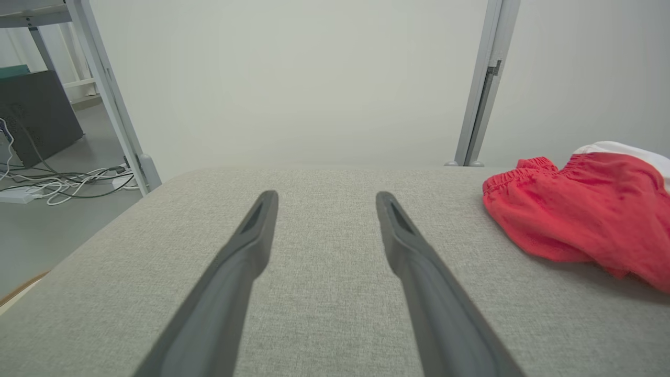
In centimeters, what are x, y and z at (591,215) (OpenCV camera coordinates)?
(21.4, 2.7, 20.3)

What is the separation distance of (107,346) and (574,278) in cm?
39.3

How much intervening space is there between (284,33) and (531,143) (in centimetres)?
70.1

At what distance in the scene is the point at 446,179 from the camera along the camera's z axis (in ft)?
1.265

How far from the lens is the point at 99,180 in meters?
1.182

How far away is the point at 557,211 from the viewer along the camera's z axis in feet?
0.754

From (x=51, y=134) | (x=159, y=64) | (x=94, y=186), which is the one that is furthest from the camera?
(x=51, y=134)

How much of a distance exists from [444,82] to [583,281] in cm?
52.9

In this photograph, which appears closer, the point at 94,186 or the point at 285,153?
the point at 285,153

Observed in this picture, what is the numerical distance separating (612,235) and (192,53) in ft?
2.759

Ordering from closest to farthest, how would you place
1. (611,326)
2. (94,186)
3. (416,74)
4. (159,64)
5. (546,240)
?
1. (611,326)
2. (546,240)
3. (416,74)
4. (159,64)
5. (94,186)

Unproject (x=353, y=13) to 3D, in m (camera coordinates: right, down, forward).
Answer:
(0.042, -0.386, 0.571)

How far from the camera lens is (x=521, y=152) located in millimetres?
689

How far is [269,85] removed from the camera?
67.2 centimetres

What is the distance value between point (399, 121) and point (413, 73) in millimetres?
123

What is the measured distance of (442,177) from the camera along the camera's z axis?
39.3 centimetres

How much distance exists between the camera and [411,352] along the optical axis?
17.7 cm

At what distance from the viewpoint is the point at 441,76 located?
614 millimetres

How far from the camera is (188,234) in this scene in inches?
11.65

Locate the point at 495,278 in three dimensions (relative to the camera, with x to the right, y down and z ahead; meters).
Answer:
(0.143, 0.085, 0.222)

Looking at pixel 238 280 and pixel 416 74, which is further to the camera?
pixel 416 74

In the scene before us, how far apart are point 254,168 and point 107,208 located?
0.980 m
